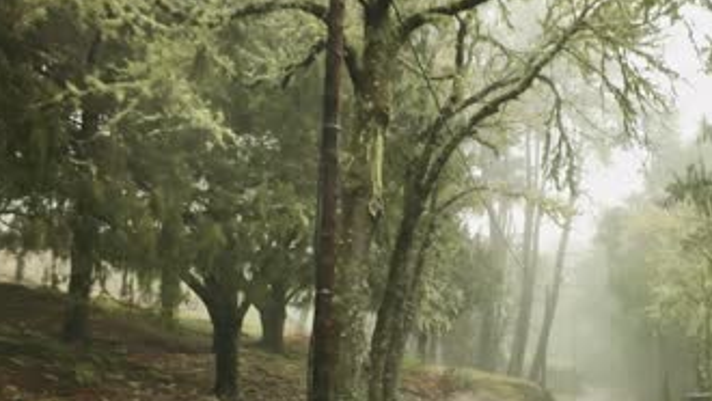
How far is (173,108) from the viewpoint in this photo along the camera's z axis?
11.8 metres

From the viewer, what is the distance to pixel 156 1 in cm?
1272

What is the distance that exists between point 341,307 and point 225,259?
4221mm

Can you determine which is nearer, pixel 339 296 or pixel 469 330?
pixel 339 296

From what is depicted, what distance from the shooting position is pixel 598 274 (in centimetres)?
6223

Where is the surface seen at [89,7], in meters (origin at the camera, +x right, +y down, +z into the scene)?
(-3.64, -2.66, 11.83)

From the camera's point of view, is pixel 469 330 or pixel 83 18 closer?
pixel 83 18

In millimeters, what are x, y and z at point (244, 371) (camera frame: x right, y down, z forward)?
(-2611, 4217, 19082)

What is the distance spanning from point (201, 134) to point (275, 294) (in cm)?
524

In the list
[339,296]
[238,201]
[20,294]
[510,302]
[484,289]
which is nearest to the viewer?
[339,296]

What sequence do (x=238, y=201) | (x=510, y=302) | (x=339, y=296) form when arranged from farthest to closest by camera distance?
(x=510, y=302) → (x=238, y=201) → (x=339, y=296)

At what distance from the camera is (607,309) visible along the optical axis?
59.3m

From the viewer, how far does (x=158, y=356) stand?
1772 cm

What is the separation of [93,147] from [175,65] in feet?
5.60

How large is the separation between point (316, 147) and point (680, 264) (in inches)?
675

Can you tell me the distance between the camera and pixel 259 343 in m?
25.3

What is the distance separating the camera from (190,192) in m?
13.5

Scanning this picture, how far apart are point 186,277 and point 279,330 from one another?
35.1 feet

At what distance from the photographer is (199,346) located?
68.6 feet

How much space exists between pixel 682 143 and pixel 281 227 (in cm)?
3995

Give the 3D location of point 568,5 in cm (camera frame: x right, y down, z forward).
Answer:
(383, -346, 1365)

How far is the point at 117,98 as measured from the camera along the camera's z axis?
465 inches

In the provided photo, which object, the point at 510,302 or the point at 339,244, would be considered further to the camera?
the point at 510,302
